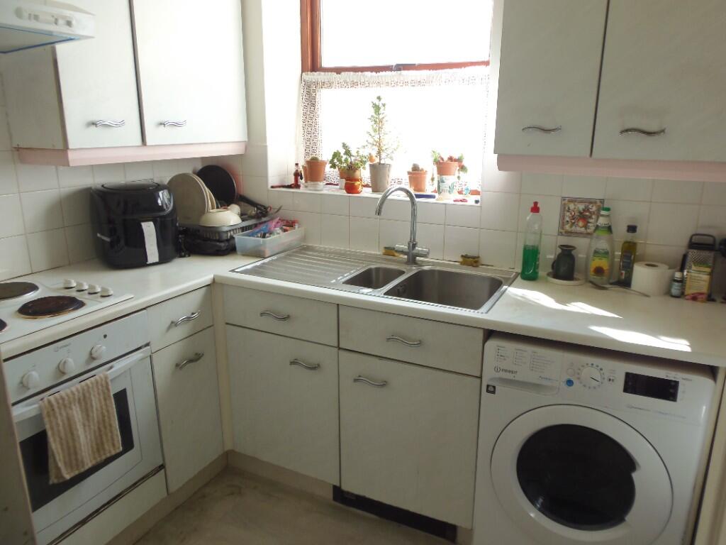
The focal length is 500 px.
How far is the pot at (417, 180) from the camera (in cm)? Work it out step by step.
Opposite edges: (417, 170), (417, 192)
Actual size ≈ 10.3 cm
Apparent size = 192 − 170 = 22 px
Distance = focal length × actual size / apparent size = 500 × 10.3 / 22 = 234.1 cm
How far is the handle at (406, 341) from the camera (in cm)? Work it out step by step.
Opposite edges: (386, 338), (421, 344)
Actual size ≈ 11.5 cm
Apparent size = √((421 − 386)² + (344 − 338)²) = 36 px
Distance = focal length × actual size / apparent size = 500 × 11.5 / 36 = 159.7 cm
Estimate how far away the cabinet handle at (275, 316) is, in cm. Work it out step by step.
Opposite edges: (259, 313), (290, 318)
Actual size ≈ 11.2 cm
Apparent size = √((290 − 259)² + (318 − 313)²) = 31 px
Distance = focal length × actual size / apparent size = 500 × 11.2 / 31 = 180.6 cm
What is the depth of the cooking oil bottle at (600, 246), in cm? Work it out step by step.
Opposite edges: (604, 206), (598, 285)
Actual size ≈ 28.9 cm
Apparent size = √((604 − 598)² + (285 − 206)²) = 79 px
Distance = focal length × actual size / apparent size = 500 × 28.9 / 79 = 182.9 cm
